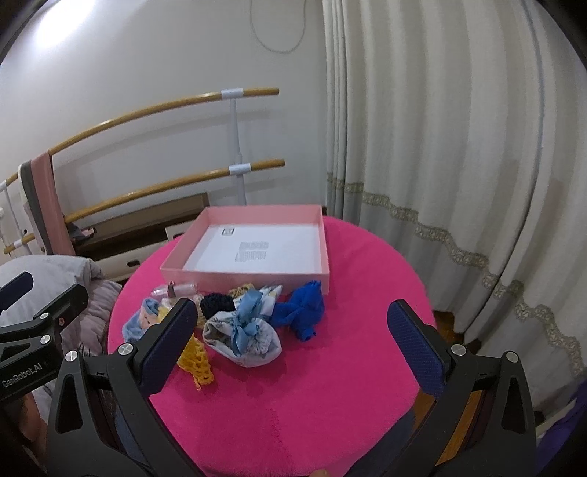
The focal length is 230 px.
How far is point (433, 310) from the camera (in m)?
1.090
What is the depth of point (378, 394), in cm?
21.6
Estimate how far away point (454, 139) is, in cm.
75.4
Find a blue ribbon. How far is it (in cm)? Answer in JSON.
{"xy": [245, 334], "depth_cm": 24.4}
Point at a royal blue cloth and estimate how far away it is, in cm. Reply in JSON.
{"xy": [301, 312], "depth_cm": 29.6}
